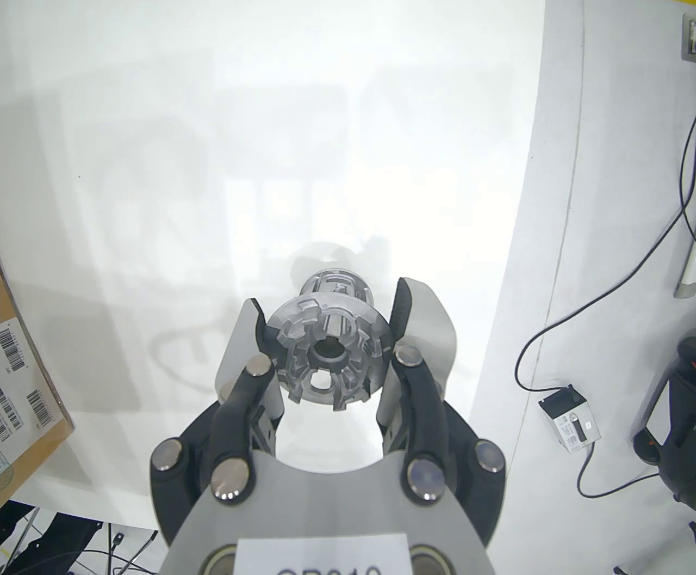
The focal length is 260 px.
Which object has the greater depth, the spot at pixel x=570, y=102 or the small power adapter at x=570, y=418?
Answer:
small power adapter at x=570, y=418
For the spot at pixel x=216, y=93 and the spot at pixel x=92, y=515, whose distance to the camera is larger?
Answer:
spot at pixel x=92, y=515
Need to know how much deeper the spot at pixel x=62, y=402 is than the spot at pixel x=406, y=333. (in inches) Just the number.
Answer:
5.1
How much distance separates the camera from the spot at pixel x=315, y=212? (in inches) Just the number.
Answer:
6.0
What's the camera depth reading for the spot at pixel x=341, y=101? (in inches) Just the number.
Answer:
5.2
